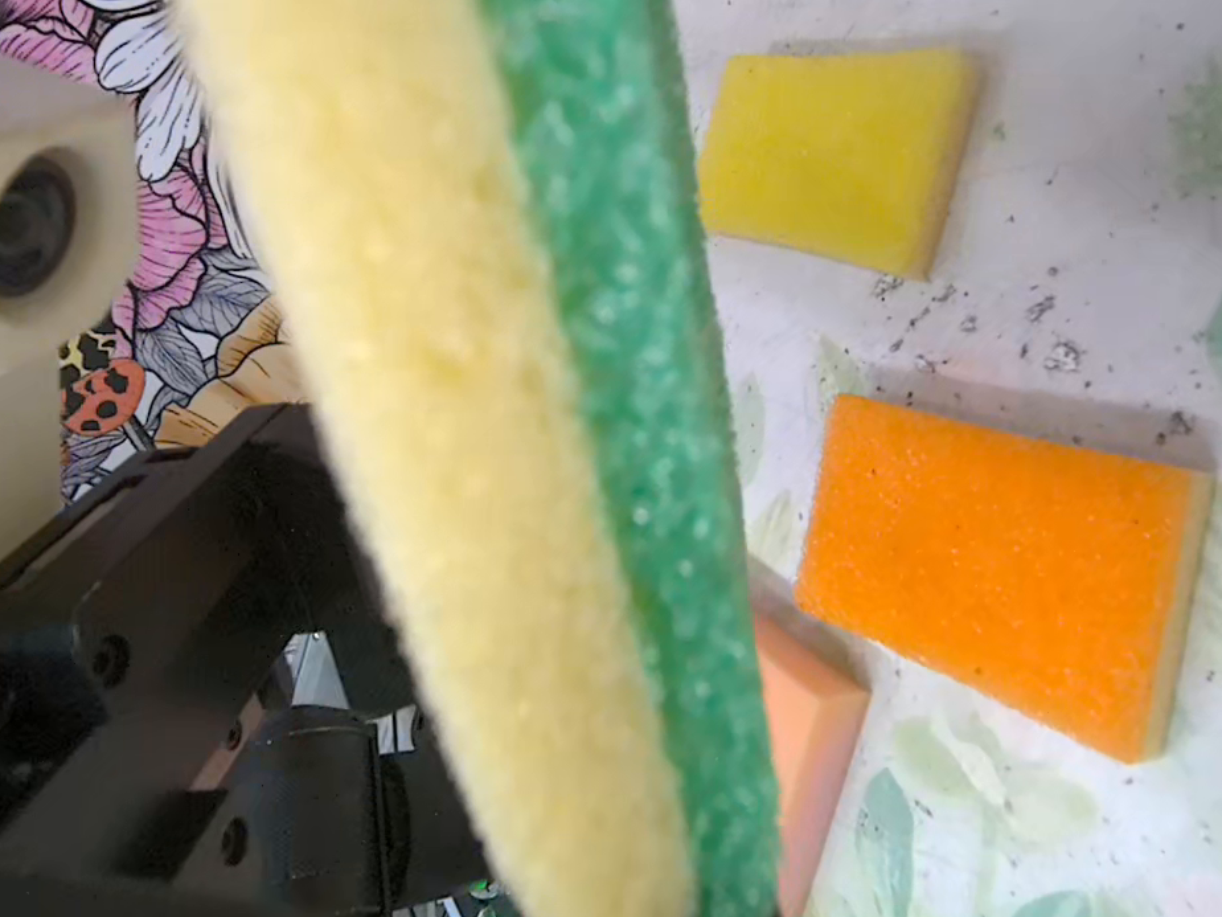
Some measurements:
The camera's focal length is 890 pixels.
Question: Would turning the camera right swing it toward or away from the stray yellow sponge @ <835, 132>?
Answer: toward

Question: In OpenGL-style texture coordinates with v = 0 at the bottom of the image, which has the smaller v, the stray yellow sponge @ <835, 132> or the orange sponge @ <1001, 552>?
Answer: the orange sponge

